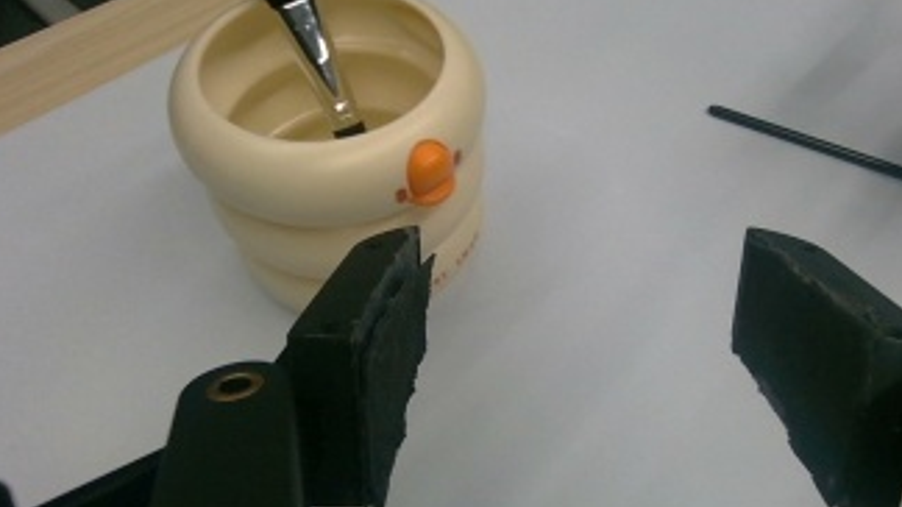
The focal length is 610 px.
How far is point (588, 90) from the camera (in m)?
0.340
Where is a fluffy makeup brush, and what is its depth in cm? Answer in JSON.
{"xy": [290, 4], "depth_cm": 20.5}
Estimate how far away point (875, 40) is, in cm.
38.7
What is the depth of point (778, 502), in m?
0.225
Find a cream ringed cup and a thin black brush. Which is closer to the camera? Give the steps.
Cream ringed cup: pixel (285, 165), depth ≈ 17.4 cm
Thin black brush: pixel (861, 157), depth ≈ 32.2 cm
Comparison: 17.4 < 32.2
Closer: cream ringed cup
